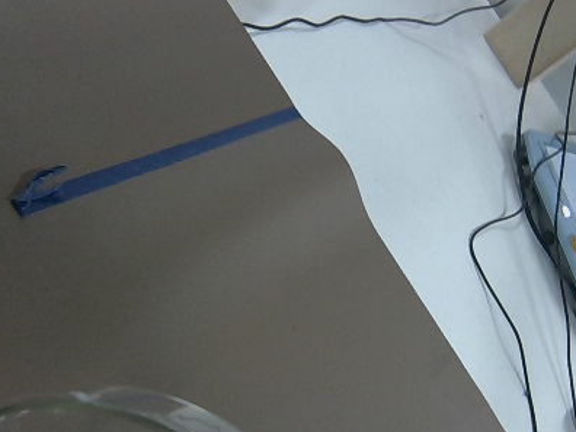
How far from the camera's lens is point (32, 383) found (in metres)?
0.28

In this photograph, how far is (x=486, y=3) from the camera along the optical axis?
3.534 ft

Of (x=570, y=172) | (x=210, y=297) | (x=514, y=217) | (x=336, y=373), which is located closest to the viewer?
(x=210, y=297)

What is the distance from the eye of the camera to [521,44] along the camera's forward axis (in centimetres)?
97.8

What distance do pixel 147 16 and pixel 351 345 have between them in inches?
9.52

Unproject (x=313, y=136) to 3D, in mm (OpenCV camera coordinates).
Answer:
(18, -56, 483)

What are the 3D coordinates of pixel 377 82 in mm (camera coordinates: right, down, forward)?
(102, -152, 785)

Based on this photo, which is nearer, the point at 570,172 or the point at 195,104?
the point at 195,104

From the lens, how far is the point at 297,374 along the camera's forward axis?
372 millimetres

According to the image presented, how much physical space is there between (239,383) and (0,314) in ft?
0.40

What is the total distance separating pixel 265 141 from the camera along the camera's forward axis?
451 millimetres

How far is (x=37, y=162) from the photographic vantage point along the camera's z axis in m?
0.34

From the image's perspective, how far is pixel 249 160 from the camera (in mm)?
432

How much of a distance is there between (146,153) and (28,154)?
0.220ft

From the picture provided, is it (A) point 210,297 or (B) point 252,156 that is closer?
(A) point 210,297

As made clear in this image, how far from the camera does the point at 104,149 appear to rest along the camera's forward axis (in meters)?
0.37

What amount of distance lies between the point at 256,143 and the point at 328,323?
127 mm

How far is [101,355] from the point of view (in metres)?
0.31

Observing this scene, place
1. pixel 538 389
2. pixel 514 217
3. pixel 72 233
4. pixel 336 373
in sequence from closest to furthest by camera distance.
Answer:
pixel 72 233
pixel 336 373
pixel 538 389
pixel 514 217

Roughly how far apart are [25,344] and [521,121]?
75.9 cm

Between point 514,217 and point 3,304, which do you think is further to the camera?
point 514,217

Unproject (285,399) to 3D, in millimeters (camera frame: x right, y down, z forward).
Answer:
(-1, 99, 359)

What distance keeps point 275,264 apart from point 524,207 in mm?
548
